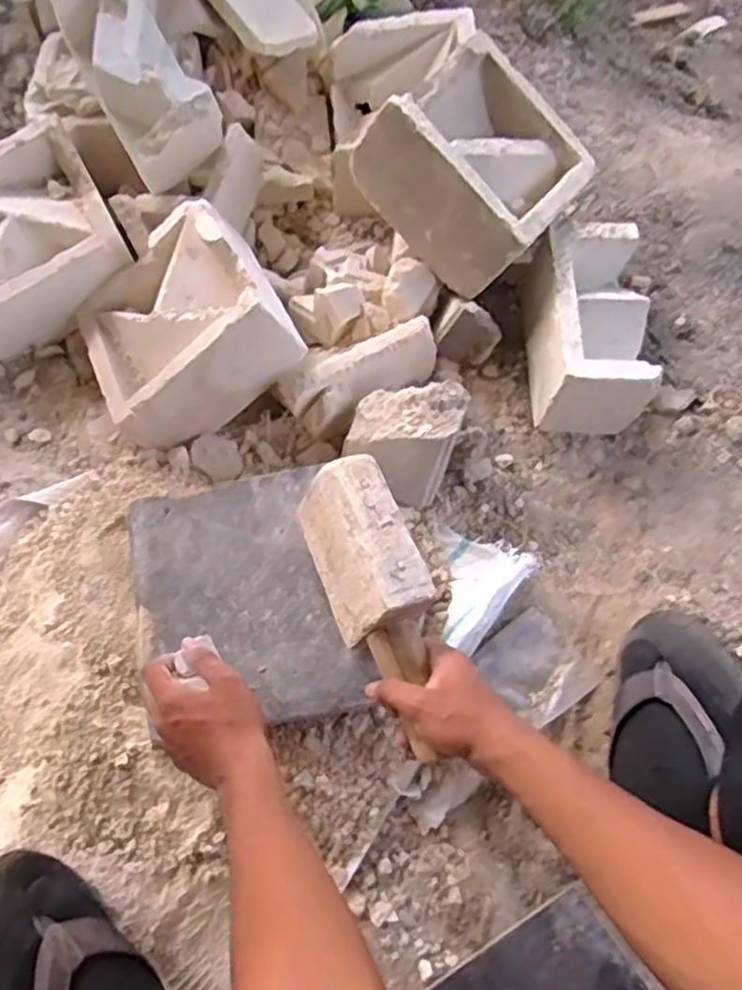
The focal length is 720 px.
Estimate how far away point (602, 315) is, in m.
0.74
